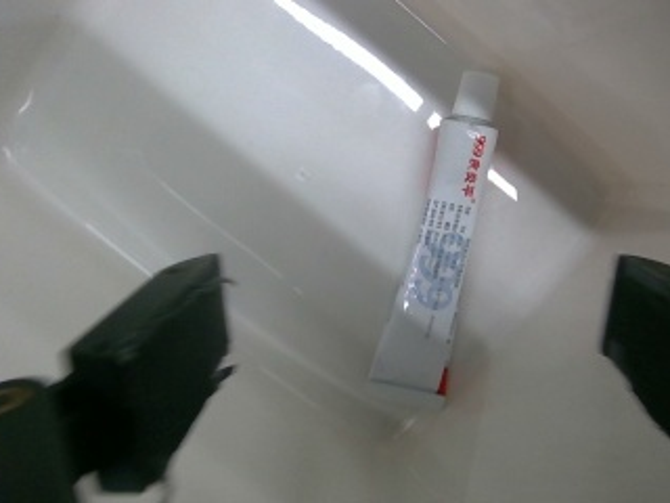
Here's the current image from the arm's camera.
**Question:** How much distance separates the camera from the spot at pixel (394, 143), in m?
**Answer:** 0.181 meters or so.

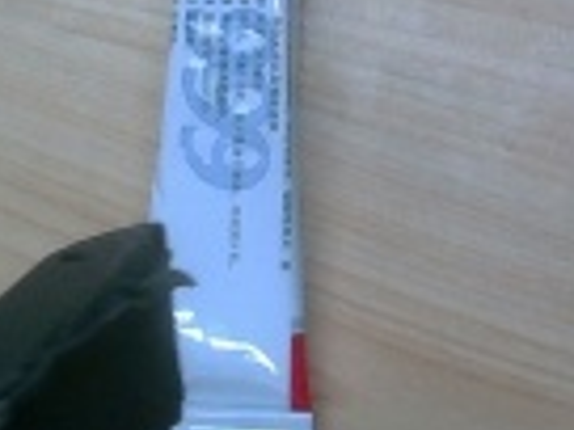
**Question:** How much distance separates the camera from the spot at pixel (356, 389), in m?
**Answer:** 0.169 meters or so.

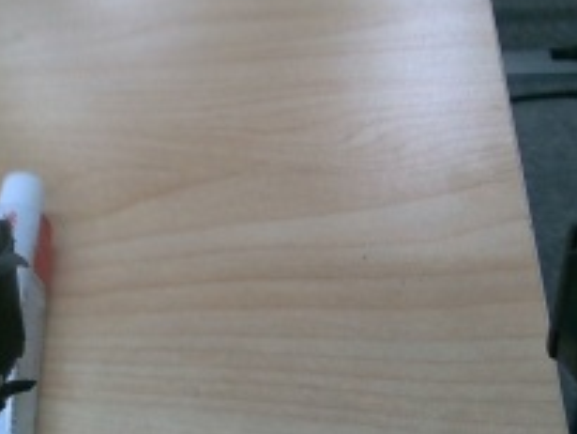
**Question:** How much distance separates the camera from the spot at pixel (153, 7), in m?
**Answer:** 0.293 meters or so.

